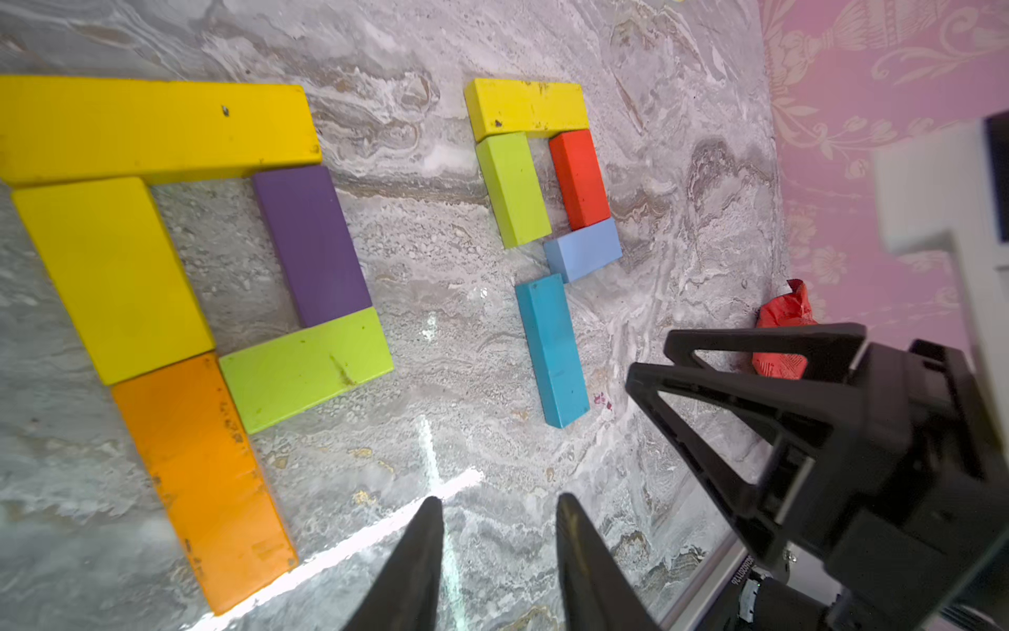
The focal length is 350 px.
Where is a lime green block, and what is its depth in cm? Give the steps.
Location: (306, 366)
Edges: (295, 332), (321, 402)
Size in pixels = √((321 − 295)² + (402 − 332)²) = 75 px
Real size ≈ 2.9 cm
Distance = focal length × real size ÷ size in pixels = 350 × 2.9 ÷ 75 = 13.5 cm
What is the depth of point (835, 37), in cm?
45.8
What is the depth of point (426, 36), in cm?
19.7
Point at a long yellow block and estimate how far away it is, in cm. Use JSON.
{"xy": [166, 132], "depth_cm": 12.4}
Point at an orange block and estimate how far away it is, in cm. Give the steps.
Location: (176, 406)
Edges: (161, 368), (261, 587)
Size in pixels = √((261 − 161)² + (587 − 368)²) = 241 px
Real size ≈ 8.5 cm
Distance = focal length × real size ÷ size in pixels = 350 × 8.5 ÷ 241 = 12.3 cm
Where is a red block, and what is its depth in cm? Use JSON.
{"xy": [573, 150], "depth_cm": 23.9}
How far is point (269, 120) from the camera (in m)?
0.141
